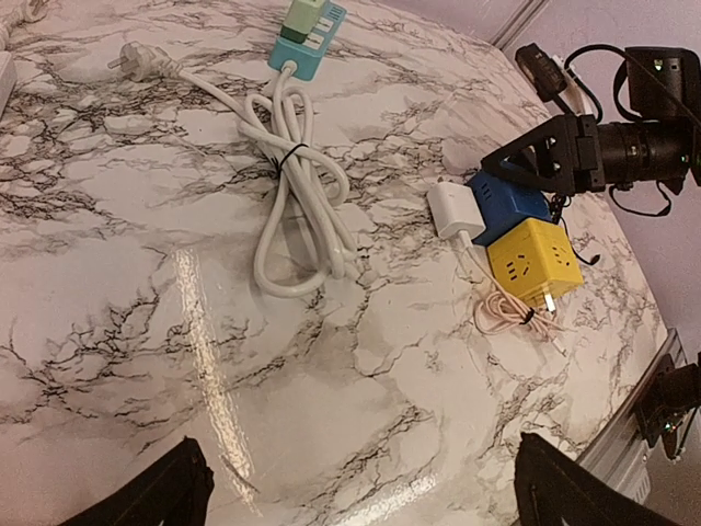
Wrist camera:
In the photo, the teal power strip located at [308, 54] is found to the left of the gripper.
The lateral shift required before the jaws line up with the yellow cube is 141 millimeters to the right.
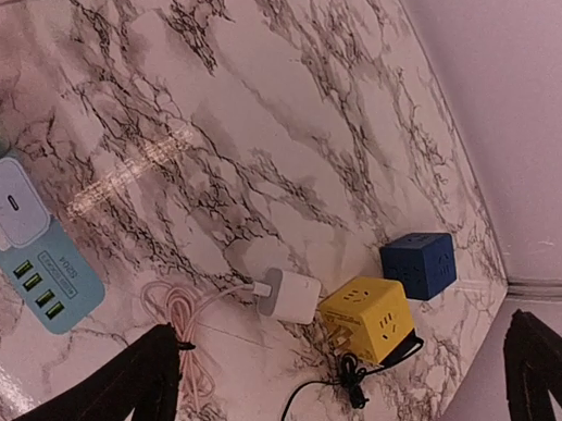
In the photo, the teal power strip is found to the left of the gripper.
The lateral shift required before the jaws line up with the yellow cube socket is 29 millimeters to the right.
